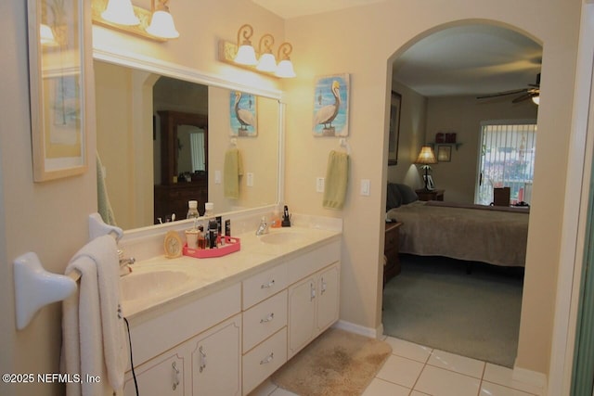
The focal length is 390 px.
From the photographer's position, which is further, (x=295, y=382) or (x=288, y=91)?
(x=288, y=91)

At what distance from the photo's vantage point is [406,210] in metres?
5.09

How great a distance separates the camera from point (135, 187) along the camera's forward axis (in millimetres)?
2092

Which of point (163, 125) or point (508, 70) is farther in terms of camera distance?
point (508, 70)

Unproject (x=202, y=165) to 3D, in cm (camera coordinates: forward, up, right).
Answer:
(254, 21, -61)

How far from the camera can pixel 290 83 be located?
10.5ft

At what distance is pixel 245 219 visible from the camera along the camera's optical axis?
2.89 m

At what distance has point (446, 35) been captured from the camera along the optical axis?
12.9ft

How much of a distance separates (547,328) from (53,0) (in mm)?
2914

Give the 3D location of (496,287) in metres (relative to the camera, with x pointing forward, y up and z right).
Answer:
(4.34, -0.99, 2.21)

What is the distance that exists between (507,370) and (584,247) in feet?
4.79

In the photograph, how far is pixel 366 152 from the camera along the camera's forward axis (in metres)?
2.94

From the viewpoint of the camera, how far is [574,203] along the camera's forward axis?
166 centimetres

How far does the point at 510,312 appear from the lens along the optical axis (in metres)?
3.62

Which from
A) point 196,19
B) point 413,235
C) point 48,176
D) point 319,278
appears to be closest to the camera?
point 48,176

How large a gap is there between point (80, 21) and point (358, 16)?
7.36 ft

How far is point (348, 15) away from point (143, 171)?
74.4 inches

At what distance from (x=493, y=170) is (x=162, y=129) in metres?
7.29

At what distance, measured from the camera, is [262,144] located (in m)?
3.06

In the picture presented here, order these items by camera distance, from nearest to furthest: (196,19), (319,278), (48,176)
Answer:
(48,176) → (196,19) → (319,278)

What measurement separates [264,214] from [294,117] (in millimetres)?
838

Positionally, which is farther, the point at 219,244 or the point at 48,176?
the point at 219,244

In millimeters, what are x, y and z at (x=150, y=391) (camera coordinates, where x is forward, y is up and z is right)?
(1564, -776, -585)
